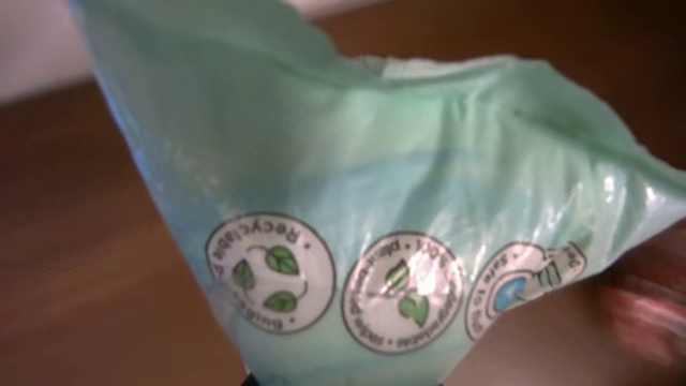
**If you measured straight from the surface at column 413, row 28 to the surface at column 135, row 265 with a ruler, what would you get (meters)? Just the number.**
0.276

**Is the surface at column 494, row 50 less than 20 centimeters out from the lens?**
No

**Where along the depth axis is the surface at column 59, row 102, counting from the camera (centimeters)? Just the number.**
24.1

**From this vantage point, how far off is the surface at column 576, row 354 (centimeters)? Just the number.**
25.1

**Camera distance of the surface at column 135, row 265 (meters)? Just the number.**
0.227

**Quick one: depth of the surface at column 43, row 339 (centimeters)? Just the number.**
21.2

